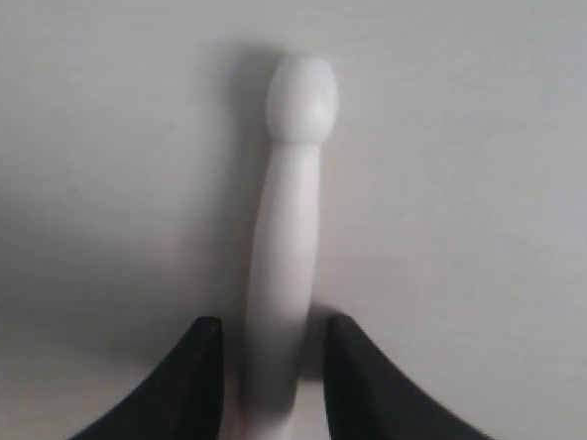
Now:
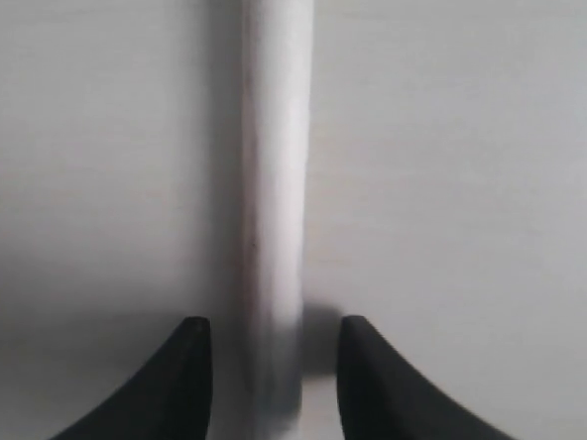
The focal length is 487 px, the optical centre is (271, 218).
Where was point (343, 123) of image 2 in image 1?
out of view
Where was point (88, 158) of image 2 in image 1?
out of view
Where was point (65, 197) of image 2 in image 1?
out of view
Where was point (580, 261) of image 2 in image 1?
out of view
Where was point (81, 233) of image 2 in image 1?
out of view
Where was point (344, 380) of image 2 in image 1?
on the gripper
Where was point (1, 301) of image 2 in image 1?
out of view
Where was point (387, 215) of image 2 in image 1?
out of view
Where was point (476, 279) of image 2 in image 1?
out of view
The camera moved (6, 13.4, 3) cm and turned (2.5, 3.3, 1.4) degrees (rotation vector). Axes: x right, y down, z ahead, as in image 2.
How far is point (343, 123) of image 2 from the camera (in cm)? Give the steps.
Same point in image 1: out of view, so can't triangulate
Depth by eye ≈ 11.5 cm
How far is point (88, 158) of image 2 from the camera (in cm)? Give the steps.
Same point in image 1: out of view, so can't triangulate
Depth by eye ≈ 11.9 cm
